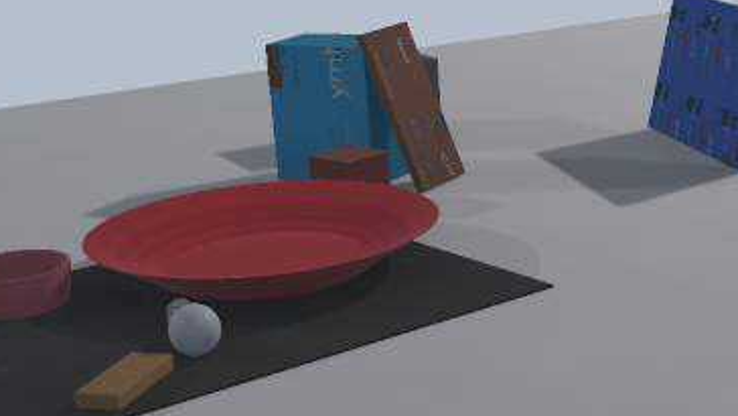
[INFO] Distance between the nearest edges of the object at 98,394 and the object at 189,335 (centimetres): 0.9 cm
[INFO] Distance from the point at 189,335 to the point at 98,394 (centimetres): 6.1 cm
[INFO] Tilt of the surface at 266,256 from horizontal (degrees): 0°
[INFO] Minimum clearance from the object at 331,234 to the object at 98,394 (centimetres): 6.1 cm
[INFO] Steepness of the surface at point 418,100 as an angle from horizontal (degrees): 69°
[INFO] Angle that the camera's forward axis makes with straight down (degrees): 75°
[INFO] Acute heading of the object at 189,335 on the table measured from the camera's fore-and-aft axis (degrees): 19°
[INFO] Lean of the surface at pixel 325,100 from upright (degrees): 0°
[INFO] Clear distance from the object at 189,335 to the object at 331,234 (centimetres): 1.5 cm
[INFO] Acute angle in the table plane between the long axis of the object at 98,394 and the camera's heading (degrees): 22°
